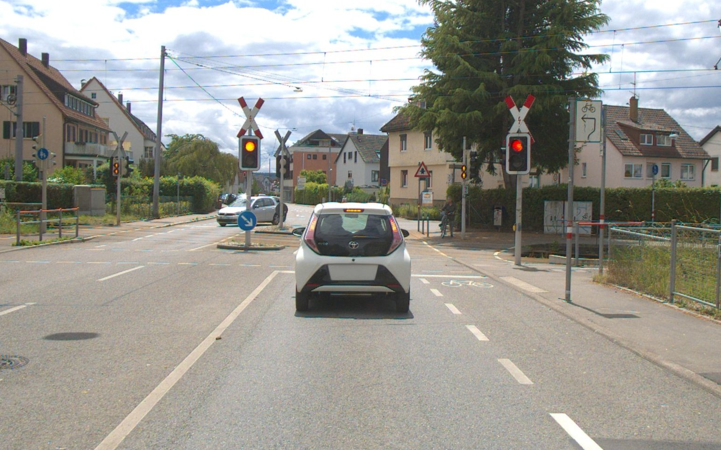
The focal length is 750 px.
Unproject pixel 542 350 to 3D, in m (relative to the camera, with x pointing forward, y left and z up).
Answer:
(7.97, -1.92, -1.26)

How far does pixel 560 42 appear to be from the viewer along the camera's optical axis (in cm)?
2973

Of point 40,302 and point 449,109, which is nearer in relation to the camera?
point 40,302

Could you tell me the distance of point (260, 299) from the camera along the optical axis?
457 inches

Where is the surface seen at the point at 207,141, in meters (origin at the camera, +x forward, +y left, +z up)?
(77.97, 15.86, 8.25)

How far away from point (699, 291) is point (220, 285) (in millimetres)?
7991

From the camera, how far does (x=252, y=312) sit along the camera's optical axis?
10300 millimetres

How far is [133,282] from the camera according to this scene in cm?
1378

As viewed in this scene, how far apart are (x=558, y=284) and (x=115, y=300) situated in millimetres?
8002

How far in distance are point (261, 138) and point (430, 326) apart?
14678mm

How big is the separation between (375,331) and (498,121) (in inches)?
1036

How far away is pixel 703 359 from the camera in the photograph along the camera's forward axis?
748 cm

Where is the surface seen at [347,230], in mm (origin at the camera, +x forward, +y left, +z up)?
(10417, 183, -68)

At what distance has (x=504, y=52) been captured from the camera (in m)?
32.0

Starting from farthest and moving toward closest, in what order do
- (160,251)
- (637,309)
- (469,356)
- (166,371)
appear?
(160,251)
(637,309)
(469,356)
(166,371)

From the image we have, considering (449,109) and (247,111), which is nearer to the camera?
(247,111)

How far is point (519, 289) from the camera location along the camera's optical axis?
13678mm

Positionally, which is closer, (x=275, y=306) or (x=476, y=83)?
(x=275, y=306)

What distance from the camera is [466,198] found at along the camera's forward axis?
1209 inches

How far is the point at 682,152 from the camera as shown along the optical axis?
6624cm

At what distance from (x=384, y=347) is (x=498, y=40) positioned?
27029 mm

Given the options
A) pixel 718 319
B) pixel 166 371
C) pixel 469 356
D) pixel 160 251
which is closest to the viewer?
pixel 166 371

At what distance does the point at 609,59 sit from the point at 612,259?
21.0 meters
